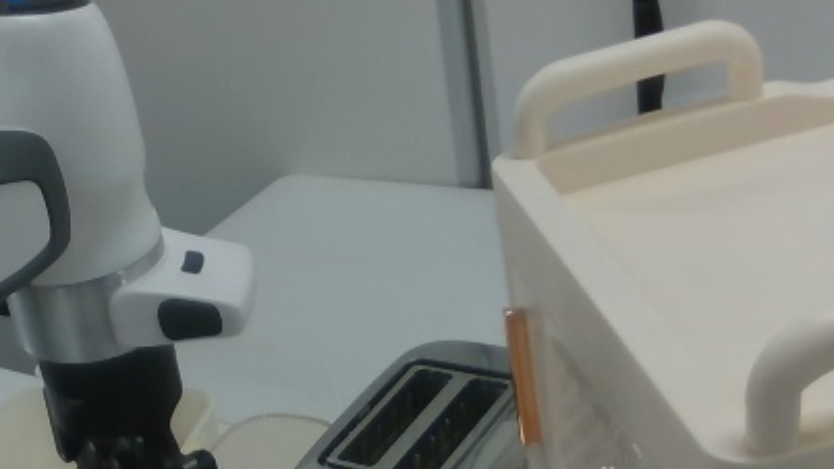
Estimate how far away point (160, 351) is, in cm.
67.1
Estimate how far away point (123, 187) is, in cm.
60.7
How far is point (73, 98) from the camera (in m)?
0.57
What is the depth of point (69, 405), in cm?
67.2
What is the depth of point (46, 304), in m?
0.62
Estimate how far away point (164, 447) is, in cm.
69.6
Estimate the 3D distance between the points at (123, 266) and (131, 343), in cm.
4.2
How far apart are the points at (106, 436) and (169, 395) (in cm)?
4.1
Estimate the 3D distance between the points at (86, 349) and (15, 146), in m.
0.12
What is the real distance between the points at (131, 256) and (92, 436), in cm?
10.8
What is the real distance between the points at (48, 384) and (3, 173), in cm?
15.7
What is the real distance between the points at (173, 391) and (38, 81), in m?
0.19
